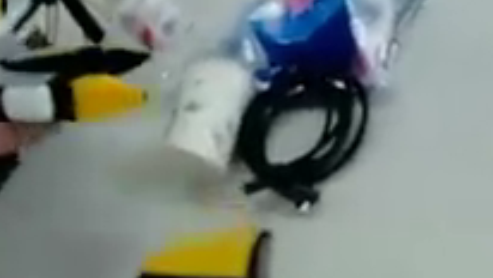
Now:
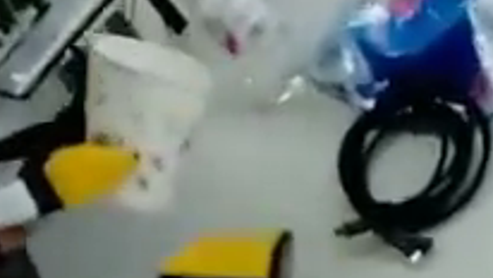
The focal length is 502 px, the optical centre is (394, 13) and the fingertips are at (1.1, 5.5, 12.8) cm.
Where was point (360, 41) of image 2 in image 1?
[258, 32]
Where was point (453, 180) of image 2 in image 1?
[335, 143]
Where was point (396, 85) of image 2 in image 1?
[288, 68]
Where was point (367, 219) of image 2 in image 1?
[263, 178]
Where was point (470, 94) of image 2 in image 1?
[350, 72]
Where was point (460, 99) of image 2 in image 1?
[343, 77]
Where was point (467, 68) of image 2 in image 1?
[346, 49]
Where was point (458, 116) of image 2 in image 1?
[341, 91]
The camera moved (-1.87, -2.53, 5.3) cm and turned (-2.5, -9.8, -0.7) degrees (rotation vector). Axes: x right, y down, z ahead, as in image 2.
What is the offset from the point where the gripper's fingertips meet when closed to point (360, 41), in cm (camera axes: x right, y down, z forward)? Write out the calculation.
In image 1: (258, 32)
Lens distortion: small
With the camera's turn undone = (258, 32) rotated by (2.5, 9.8, 0.7) degrees = (347, 9)
Disparity in y = 9 - 41 = -32 px
Pixels from centre = 9 - 13 = -4 px
Depth = (focal length · move down - pixels from centre · move ahead) / disparity = (502 · (-2.53) - (-4) · 5.3) / (-32) = (-1270.06 - (-21.2)) / (-32) = -1248.86 / (-32) = 39.0 cm
Right of the camera = (x - centre x) · depth / focal length = (360 - 394) · 39.0 / 502 = -2.6 cm
Down from the camera = (y - centre y) · depth / focal length = (41 - 13) · 39.0 / 502 = 2.2 cm
From the fingertips = (right, down, depth) - fingertips = (-2.6, 2.2, 39.0) - (1.1, 5.5, 12.8) = (-3.7, -3.3, 26.2) cm
If I closed now, would that point be between the fingertips? no
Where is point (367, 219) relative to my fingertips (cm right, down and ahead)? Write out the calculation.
In image 1: (263, 178)
Lens distortion: large, but it has little effect on this depth
With the camera's turn undone = (263, 178) rotated by (2.5, 9.8, 0.7) degrees = (351, 149)
Disparity in y = 149 - 219 = -70 px
Pixels from centre = 149 - 13 = 136 px
Depth = (focal length · move down - pixels from centre · move ahead) / disparity = (502 · (-2.53) - 136 · 5.3) / (-70) = (-1270.06 - 720.8) / (-70) = -1990.86 / (-70) = 28.4 cm
Right of the camera ≈ -1.6 cm
Down from the camera ≈ 12.4 cm
From the fingertips = (right, down, depth) - fingertips = (-1.6, 12.4, 28.4) - (1.1, 5.5, 12.8) = (-2.7, 6.9, 15.6) cm
If I closed now, would that point be between the fingertips? no
